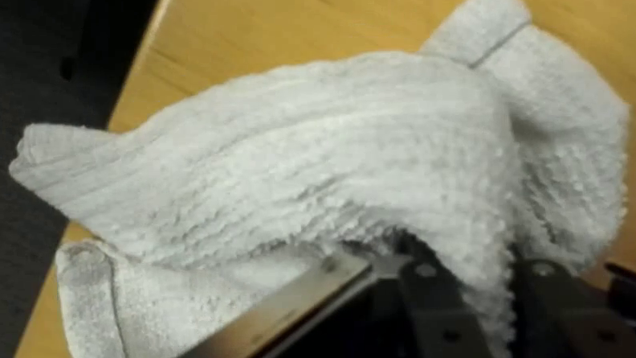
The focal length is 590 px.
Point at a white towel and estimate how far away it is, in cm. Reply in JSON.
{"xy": [450, 142], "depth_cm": 14.0}
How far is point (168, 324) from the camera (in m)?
0.171
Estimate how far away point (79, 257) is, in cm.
17.1
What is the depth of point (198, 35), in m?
0.169
